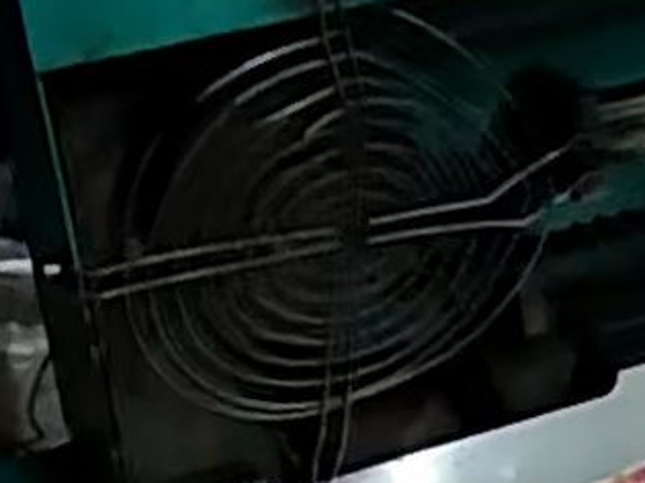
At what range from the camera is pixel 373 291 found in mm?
578

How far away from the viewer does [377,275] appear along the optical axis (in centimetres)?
57.4

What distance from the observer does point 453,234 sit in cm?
57.8

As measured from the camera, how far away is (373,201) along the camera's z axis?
1.816 ft

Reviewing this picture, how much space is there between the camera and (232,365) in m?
0.572

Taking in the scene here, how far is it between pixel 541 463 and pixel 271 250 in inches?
7.59

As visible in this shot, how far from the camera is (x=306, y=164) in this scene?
0.539 metres

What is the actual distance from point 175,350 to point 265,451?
0.315ft

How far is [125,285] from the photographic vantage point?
52.2 centimetres

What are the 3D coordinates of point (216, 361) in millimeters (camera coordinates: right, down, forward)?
(-41, 46, 568)

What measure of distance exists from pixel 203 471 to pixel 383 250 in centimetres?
13.9

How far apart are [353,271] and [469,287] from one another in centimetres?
5.9

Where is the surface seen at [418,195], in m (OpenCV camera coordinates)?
(0.036, -0.017, 0.563)

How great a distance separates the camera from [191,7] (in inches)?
19.68

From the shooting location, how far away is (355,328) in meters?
0.584

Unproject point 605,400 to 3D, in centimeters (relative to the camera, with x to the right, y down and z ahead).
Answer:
(12.7, 7.1, 67.0)
